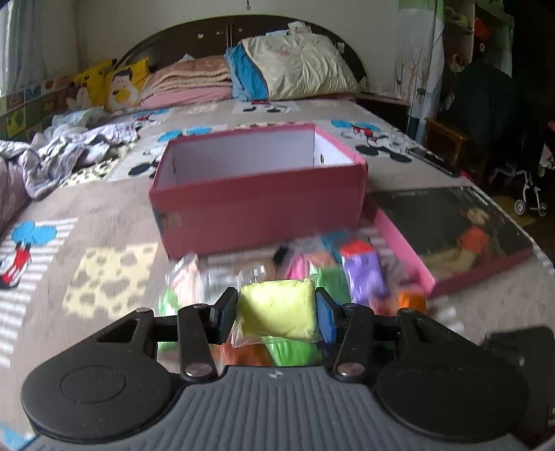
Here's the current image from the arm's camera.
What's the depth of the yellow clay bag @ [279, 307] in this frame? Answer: 13.6 centimeters.
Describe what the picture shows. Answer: Black gripper fingers hold a small bag of yellow-green material above a bed with an open pink box, a dark panel with a pink edge and a pile of colorful small bags.
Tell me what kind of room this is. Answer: It is a bedroom.
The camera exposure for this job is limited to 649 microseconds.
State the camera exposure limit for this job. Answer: The camera exposure limit is 649 microseconds.
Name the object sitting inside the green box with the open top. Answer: The open-topped box is pink, and no object is visible inside it.
